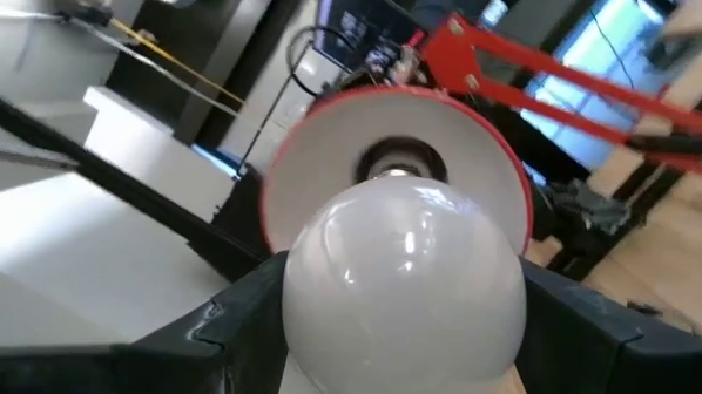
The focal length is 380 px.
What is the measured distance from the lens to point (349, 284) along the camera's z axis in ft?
0.254

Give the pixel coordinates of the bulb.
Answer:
(403, 283)

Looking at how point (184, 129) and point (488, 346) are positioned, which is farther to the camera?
point (184, 129)

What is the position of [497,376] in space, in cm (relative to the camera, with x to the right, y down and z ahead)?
(3.1, 3.8, 7.9)

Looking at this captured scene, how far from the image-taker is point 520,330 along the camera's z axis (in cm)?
8.0

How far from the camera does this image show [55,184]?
3.147 m

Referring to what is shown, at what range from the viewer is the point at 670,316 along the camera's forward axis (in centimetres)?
47.4

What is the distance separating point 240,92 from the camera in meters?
3.305

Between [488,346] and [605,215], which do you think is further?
[605,215]

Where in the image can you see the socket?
(397, 162)

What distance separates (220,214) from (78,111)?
1.473 m

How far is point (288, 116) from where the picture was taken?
3.121 metres

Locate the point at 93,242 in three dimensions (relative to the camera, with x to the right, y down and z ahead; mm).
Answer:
(-1983, 349, 2950)

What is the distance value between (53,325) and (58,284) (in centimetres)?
30.0

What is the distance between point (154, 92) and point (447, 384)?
12.565ft

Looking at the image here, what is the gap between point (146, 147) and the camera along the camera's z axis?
10.850 ft

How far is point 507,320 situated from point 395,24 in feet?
3.387

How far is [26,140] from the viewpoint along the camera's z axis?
61.9 cm

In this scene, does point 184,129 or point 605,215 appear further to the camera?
point 184,129
